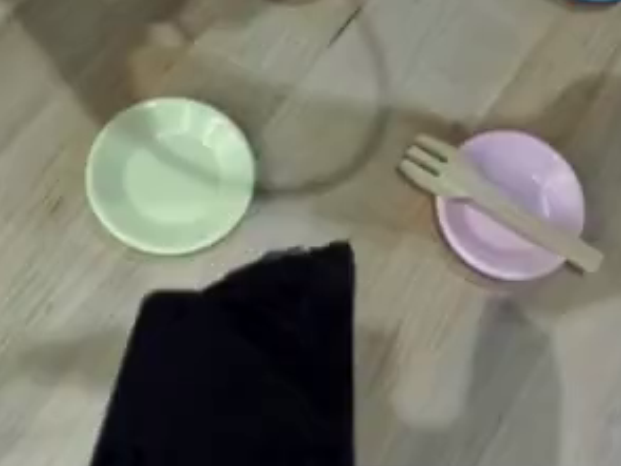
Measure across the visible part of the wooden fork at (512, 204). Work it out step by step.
Actual size ~ 10.0 cm
Edges: (406, 151), (583, 240)
Size in the image = sqrt((583 - 406)**2 + (240 - 151)**2) = 198 px
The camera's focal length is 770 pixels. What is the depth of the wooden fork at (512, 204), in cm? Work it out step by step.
Distance = focal length * actual size / size in the image = 770 * 10.0 / 198 = 38.9 cm
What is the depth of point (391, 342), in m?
0.38
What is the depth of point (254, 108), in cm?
39.8
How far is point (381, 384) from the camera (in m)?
0.37
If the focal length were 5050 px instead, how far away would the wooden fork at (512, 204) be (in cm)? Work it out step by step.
Distance = focal length * actual size / size in the image = 5050 * 10.0 / 198 = 255.1 cm
